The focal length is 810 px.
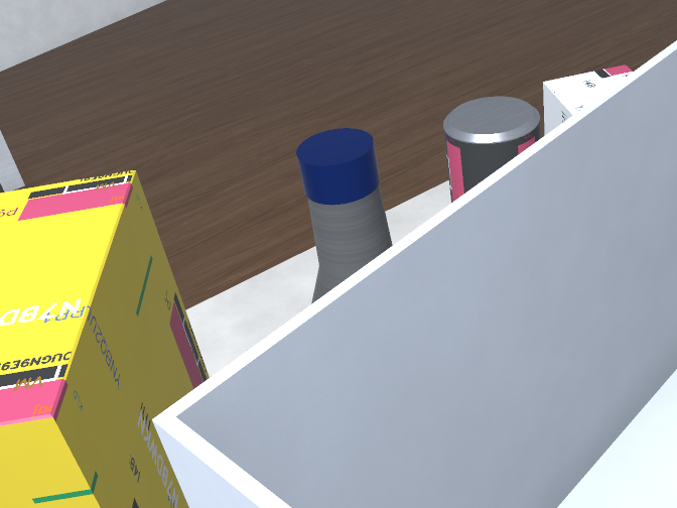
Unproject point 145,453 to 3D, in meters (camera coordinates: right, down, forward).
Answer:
(-0.076, 0.078, 0.324)

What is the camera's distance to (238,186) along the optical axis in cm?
219.1

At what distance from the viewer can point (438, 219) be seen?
278 millimetres

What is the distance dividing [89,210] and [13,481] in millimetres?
127

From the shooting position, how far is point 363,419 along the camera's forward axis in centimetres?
28.1

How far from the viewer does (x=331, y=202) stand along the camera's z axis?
1.013ft

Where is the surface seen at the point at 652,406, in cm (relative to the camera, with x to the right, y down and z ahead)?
(18.5, 9.0, 47.3)

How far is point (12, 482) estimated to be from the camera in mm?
262

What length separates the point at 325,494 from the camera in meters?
0.279

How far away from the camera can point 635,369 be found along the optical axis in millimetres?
445

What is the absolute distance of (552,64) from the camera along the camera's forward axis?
250.7cm

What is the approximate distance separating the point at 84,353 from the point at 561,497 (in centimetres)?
27.0

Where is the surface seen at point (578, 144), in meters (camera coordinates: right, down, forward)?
(0.097, -0.044, 0.325)

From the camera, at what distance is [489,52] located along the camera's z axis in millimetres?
2663
